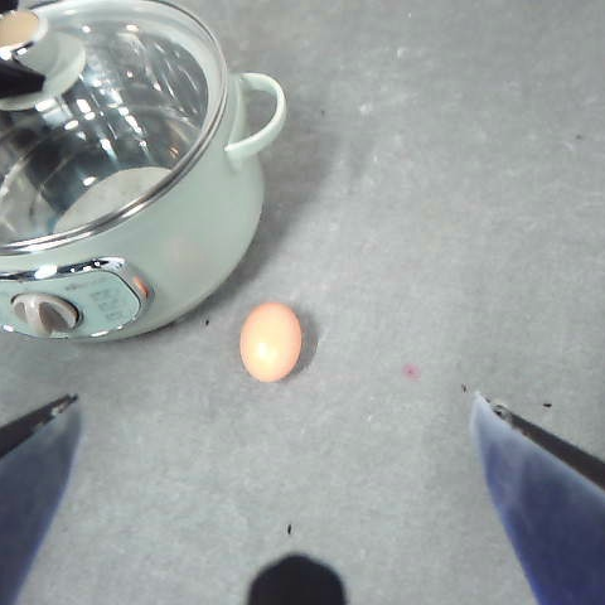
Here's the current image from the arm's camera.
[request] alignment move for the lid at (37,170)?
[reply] left: 8.2 inches, up: 0.1 inches
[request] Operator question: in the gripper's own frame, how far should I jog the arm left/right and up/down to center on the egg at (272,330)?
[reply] left: 0.4 inches, down: 3.5 inches
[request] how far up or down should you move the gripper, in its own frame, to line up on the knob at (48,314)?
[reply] down: 2.6 inches
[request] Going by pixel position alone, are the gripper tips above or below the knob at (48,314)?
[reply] below
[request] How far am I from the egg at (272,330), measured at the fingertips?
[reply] 10.1 inches
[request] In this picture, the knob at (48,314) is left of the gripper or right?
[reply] left
